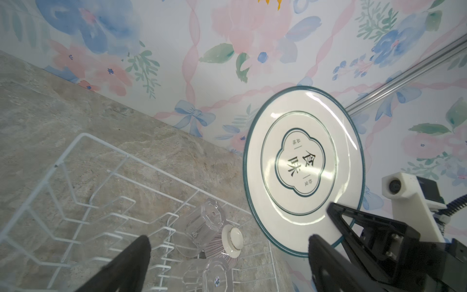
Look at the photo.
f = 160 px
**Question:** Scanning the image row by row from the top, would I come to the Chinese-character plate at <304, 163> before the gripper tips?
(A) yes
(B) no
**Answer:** (A)

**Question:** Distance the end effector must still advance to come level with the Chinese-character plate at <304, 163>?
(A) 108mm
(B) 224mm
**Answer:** (A)

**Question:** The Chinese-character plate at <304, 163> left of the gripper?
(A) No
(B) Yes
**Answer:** (A)

